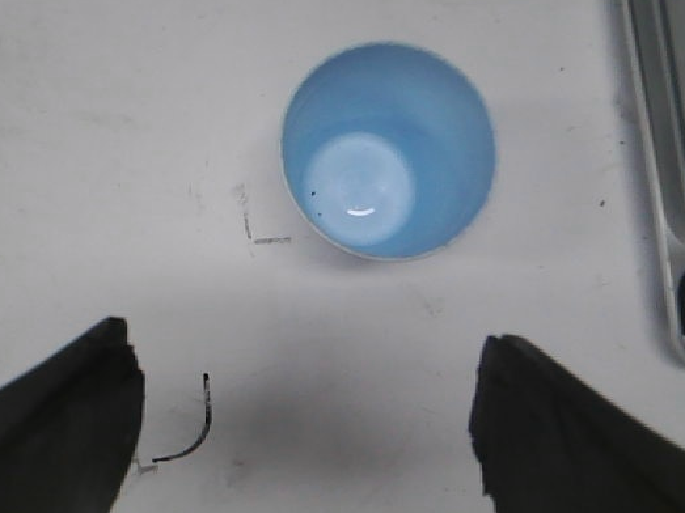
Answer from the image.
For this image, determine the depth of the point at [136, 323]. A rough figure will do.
28 centimeters.
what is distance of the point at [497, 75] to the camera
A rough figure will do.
31 centimeters.
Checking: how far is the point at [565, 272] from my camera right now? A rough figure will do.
30 centimeters.
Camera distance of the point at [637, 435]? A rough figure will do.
8 centimeters.
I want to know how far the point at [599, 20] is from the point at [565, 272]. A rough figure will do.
13 centimeters.
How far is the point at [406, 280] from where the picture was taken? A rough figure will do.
30 centimeters.
